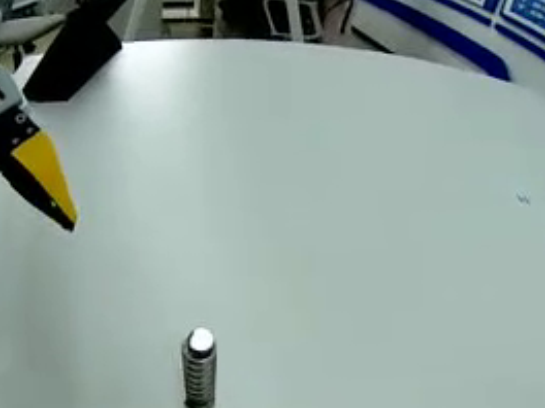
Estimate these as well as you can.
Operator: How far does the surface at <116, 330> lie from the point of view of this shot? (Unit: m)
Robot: ~0.238 m.
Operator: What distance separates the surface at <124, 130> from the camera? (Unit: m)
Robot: ~0.427 m.
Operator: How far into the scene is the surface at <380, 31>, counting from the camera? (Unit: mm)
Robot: ~3615 mm.
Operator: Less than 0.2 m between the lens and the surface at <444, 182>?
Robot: No.
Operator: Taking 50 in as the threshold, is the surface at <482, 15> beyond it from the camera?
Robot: Yes.
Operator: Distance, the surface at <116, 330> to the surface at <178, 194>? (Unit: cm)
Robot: ~13.9 cm.
